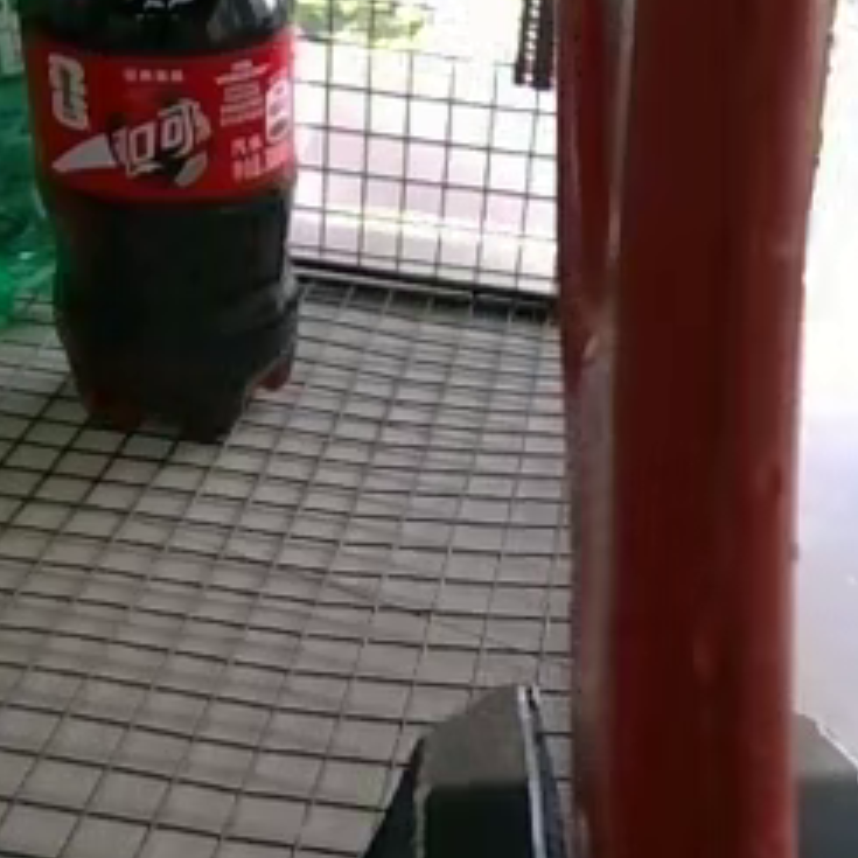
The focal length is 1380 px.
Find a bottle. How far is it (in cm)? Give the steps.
Pixel: (155, 8)
Edges: (34, 101), (289, 97)
Size in pixels = sqrt((289 - 34)**2 + (101 - 97)**2) = 255 px
True size ~ 5.5 cm
Distance from the camera = focal length * true size / size in pixels = 1380 * 5.5 / 255 = 29.8 cm
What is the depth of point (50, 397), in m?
0.357
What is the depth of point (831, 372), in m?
0.417
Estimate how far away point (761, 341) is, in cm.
5.4
